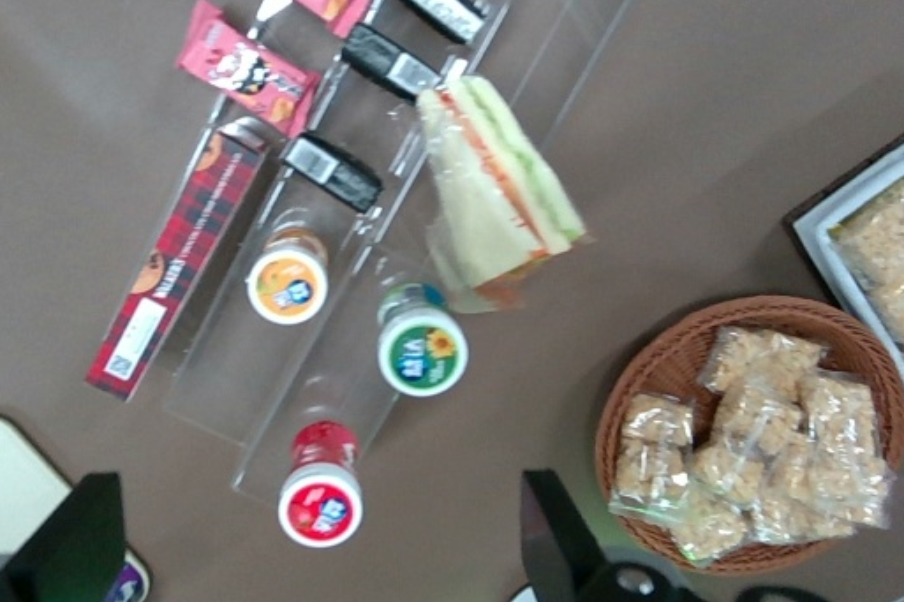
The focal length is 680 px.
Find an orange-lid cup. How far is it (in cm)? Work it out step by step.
Pixel: (289, 282)
Edge pixels: (270, 321), (306, 249)
Span in pixels = sqrt((306 - 270)^2 + (321 - 249)^2) = 80 px
Physical span ≈ 5.9 cm
Distance from the camera = focal length * physical span / span in pixels = 680 * 5.9 / 80 = 50.2 cm
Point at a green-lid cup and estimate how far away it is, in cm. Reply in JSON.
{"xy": [420, 354], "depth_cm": 42.5}
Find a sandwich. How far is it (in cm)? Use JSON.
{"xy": [504, 190], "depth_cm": 40.9}
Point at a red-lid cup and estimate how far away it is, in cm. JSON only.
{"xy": [323, 497], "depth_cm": 44.8}
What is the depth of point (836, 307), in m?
0.666
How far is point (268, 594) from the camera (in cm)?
73.4
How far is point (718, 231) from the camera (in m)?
0.649
